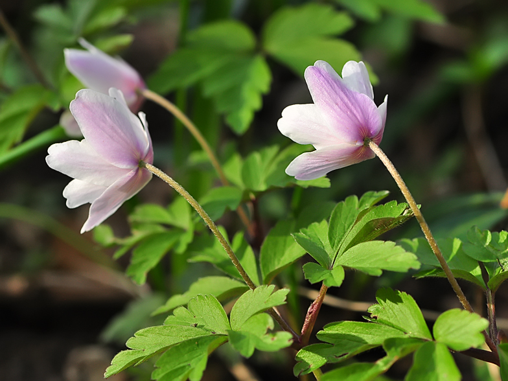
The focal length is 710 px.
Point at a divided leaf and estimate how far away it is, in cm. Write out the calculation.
Location: (309, 36)
Opposite edges: (262, 32), (357, 50)
Span in the image = √((357 - 262)² + (50 - 32)²) = 97 px
Real span ≈ 2.5 cm
Depth = focal length × real span / span in the image = 710 × 2.5 / 97 = 18.3 cm
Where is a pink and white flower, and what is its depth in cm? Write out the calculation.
Location: (103, 154)
Opposite edges: (94, 227), (112, 88)
Span in the image = √((112 - 94)² + (227 - 88)²) = 140 px
Real span ≈ 2.5 cm
Depth = focal length × real span / span in the image = 710 × 2.5 / 140 = 12.7 cm
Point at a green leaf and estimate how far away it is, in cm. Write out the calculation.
Location: (219, 70)
Opposite edges: (177, 51), (265, 92)
Span in the image = √((265 - 177)² + (92 - 51)²) = 97 px
Real span ≈ 2.6 cm
Depth = focal length × real span / span in the image = 710 × 2.6 / 97 = 19.0 cm
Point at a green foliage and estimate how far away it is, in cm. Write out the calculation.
Location: (205, 335)
Opposite edges: (107, 369), (284, 301)
Span in the image = √((284 - 107)² + (369 - 301)²) = 190 px
Real span ≈ 3.2 cm
Depth = focal length × real span / span in the image = 710 × 3.2 / 190 = 12.0 cm
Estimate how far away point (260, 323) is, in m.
0.117
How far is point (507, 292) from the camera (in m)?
0.228
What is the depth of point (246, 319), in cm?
11.9
